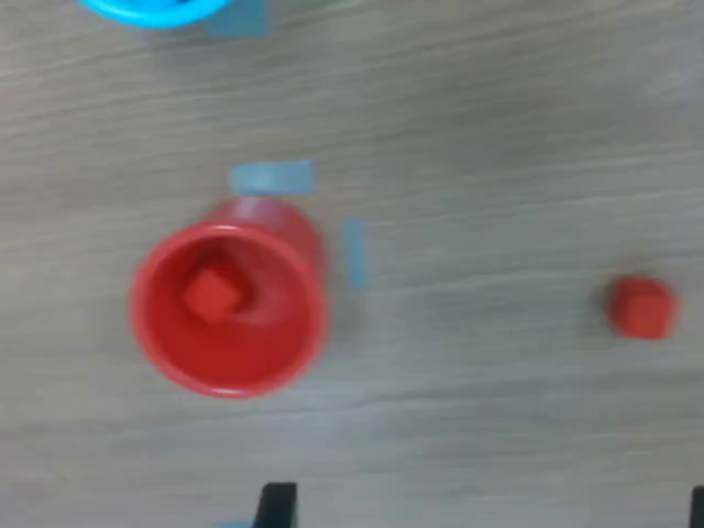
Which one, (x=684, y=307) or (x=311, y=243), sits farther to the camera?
(x=684, y=307)

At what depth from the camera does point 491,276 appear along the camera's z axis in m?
0.386

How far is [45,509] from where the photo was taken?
0.475 metres

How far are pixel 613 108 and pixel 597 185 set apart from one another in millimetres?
41

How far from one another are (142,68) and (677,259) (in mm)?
304

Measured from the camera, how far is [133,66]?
0.347m

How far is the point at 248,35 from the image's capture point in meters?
0.338

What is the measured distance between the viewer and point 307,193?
370 mm

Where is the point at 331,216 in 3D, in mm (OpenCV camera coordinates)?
(-11, -28, 375)

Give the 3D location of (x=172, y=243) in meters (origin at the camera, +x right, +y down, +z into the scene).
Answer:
(-0.081, -0.010, 0.307)

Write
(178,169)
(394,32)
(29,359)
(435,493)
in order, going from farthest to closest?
(435,493) > (29,359) > (178,169) > (394,32)

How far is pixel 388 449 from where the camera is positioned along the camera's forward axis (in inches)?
17.32

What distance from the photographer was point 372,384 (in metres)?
0.420

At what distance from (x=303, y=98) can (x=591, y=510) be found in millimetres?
327

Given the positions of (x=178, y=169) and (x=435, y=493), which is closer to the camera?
(x=178, y=169)

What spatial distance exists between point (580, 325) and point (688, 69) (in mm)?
148

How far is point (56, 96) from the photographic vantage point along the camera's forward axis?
1.164 ft

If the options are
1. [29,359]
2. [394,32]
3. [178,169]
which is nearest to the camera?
[394,32]

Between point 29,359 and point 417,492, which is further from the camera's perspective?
point 417,492

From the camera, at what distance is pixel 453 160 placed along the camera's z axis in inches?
14.11

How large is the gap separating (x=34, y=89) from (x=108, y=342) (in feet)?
0.503

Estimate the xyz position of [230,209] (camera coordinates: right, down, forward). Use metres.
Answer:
(-0.062, -0.029, 0.344)

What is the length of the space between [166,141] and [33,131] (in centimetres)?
7.1
